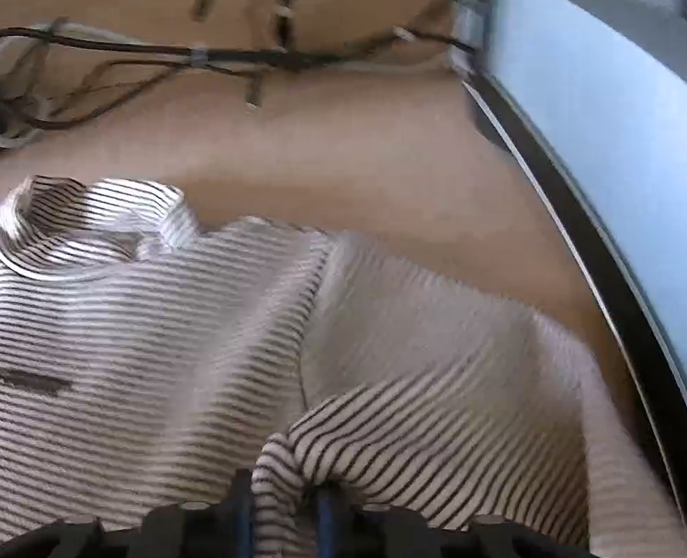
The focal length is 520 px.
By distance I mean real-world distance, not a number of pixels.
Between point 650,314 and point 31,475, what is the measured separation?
24.1 centimetres

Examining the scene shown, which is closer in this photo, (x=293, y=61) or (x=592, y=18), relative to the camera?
(x=592, y=18)

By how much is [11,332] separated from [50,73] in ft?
0.83

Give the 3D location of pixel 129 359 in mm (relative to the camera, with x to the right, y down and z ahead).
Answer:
(-81, 29, 187)

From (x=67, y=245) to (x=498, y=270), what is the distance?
208 mm

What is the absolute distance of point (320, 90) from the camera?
37.3cm

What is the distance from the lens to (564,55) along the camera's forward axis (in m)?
0.24

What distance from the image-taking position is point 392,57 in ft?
1.27

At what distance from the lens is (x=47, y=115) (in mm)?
359

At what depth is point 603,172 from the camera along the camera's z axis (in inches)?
8.70

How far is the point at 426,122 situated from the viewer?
0.35m

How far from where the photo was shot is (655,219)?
18.4 centimetres

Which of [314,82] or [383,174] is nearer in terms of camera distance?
[383,174]

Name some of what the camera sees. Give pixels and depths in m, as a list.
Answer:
- desk [347, 136]: 0.329 m
- monitor [661, 220]: 0.180 m

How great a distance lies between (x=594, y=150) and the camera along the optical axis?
0.745 ft

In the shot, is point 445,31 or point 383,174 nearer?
point 383,174

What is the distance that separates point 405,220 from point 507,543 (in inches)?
8.26

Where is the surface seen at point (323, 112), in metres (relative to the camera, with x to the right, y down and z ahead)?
(-0.012, -0.116, 0.352)
